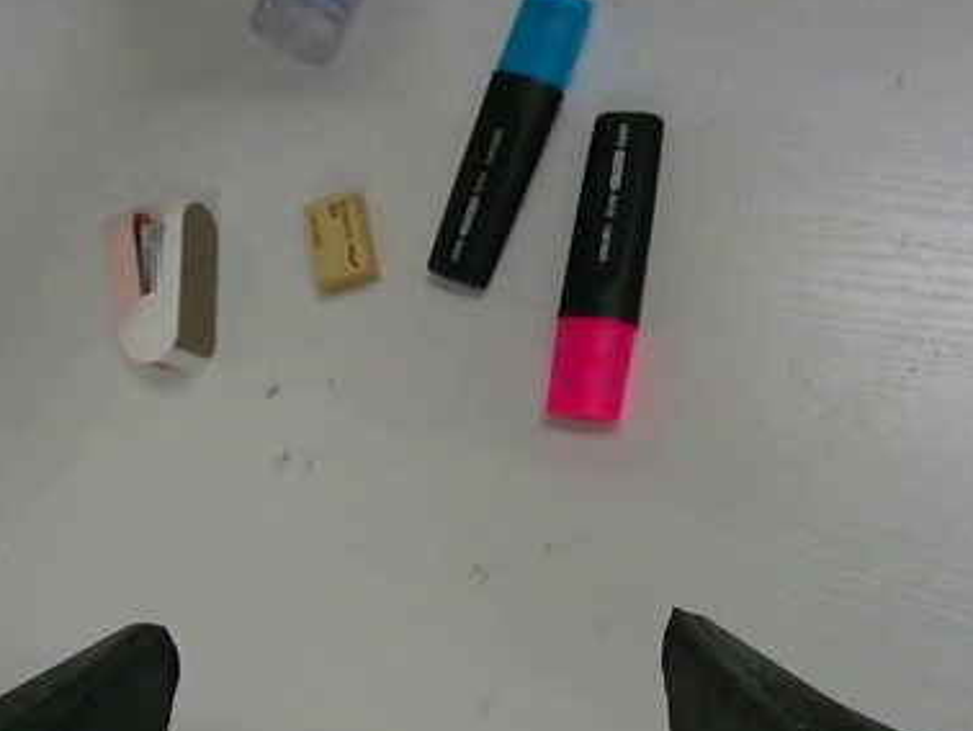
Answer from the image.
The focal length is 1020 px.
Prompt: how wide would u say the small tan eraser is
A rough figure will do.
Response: Roughly 1 inch

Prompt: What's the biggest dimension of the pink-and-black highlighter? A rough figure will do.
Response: Roughly 4 inches

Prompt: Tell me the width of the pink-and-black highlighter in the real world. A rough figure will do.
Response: Roughly 1 inch

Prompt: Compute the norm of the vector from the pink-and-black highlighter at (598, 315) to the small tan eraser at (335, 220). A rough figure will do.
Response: Roughly 4 inches

